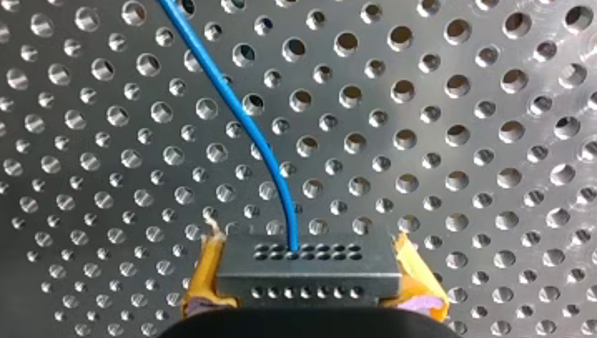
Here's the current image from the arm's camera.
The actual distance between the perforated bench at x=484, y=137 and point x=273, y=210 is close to 9.5 centimeters.
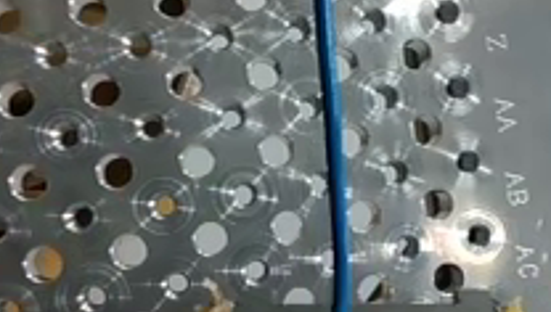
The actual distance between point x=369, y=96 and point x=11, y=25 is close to 8.9 centimeters.
